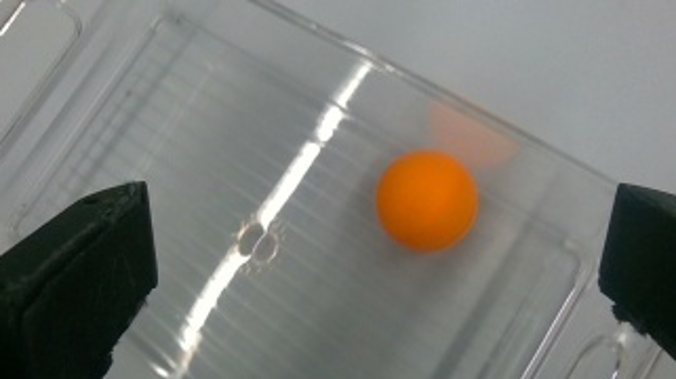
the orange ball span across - 0.039 metres
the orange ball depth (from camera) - 0.171 metres
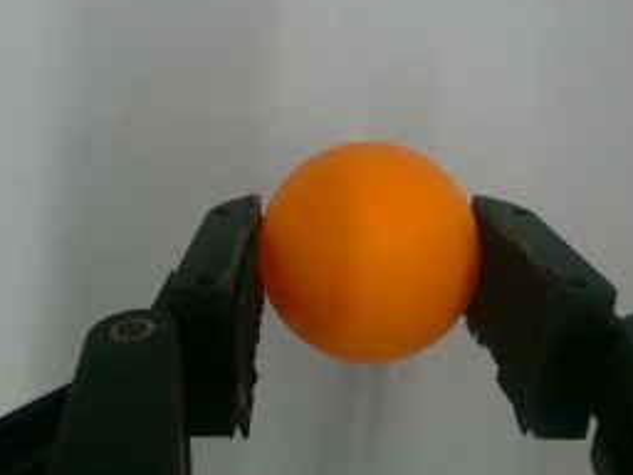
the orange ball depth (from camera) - 0.077 metres
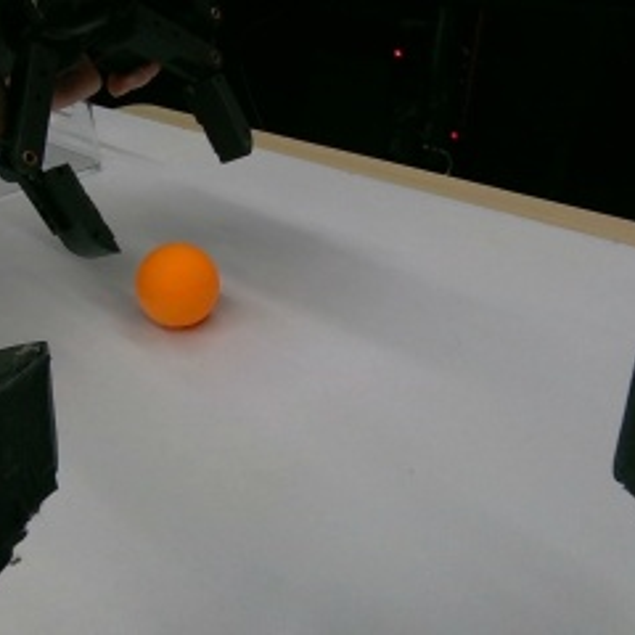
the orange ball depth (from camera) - 0.260 metres
